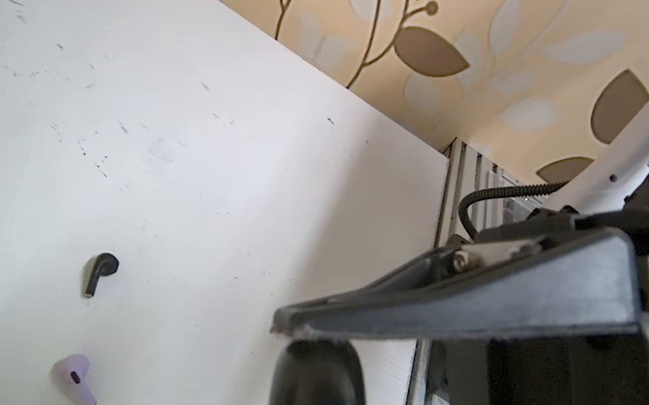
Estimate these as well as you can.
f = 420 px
<question>Relative to the black charging case at (310, 397), how far back does the lilac earbud at (76, 380) sit in cm? Reply in plain English.</question>
<answer>The lilac earbud at (76, 380) is farther by 17.1 centimeters.</answer>
<question>How far does the black earbud at (100, 272) lie from the point of view of this shot in cm? Reply in plain English.</question>
<answer>Close to 30.1 centimeters.</answer>
<question>If I'm looking through this camera, how far away is pixel (69, 172) in cm? Reply in plain English.</question>
<answer>34.9 centimeters or so.</answer>
<question>Estimate the extra distance from the camera to pixel (570, 44) compared with pixel (153, 54). Give it in cm. Reply in plain English.</question>
<answer>Looks like 8.7 centimeters.</answer>
<question>Estimate how far from the lens pixel (422, 220) is. Give it in cm. Reply in plain English.</question>
<answer>Its depth is about 51.7 centimeters.</answer>
<question>how far between the black earbud at (100, 272) and the lilac earbud at (76, 380)
Give it in cm. Reply in plain English.</question>
<answer>roughly 7.4 centimeters</answer>
<question>From where this photo was taken, how far away is pixel (50, 371) in cm? Reply in plain English.</question>
<answer>That's 25.9 centimeters.</answer>
